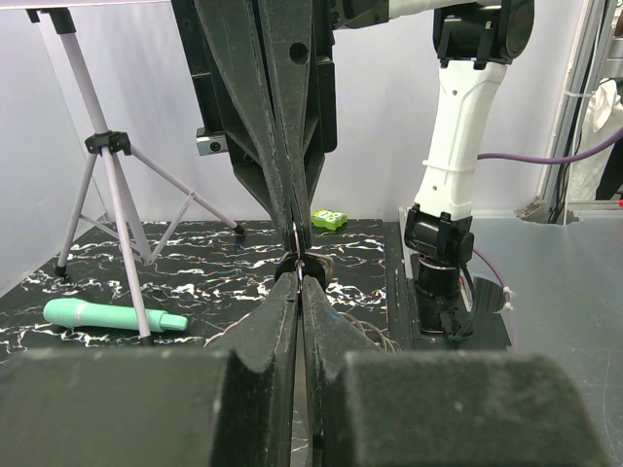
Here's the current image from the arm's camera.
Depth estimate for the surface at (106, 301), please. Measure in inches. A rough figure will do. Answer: Approximately 26 inches
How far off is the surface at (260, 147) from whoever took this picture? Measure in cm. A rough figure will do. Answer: Approximately 16 centimetres
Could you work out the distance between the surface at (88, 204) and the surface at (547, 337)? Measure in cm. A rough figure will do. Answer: Approximately 100 centimetres
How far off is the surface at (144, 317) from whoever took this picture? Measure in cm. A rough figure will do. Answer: Approximately 54 centimetres
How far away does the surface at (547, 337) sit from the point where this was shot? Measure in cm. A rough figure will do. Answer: Approximately 51 centimetres
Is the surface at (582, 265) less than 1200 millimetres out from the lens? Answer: Yes
